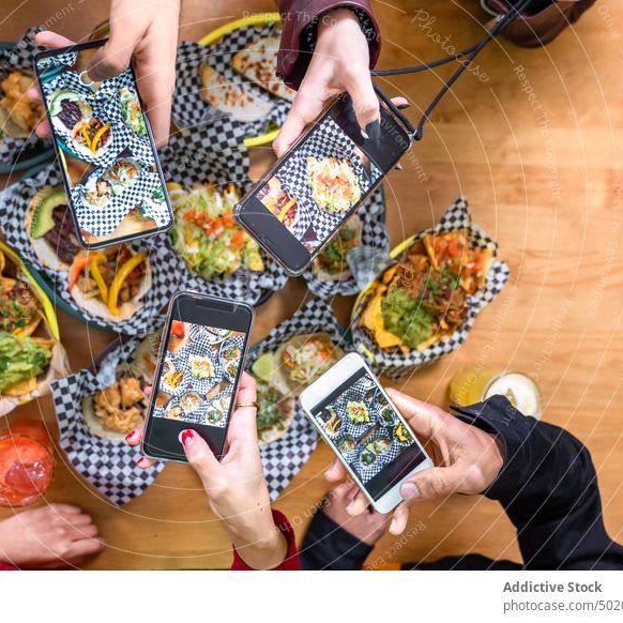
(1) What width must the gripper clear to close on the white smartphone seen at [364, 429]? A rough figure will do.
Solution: About 6 centimetres
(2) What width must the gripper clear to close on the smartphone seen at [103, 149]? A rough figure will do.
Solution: About 8 centimetres
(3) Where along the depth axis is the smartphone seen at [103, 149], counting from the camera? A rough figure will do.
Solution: About 63 centimetres
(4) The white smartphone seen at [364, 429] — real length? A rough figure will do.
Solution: About 13 centimetres
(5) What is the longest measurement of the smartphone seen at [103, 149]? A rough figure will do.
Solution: About 17 centimetres
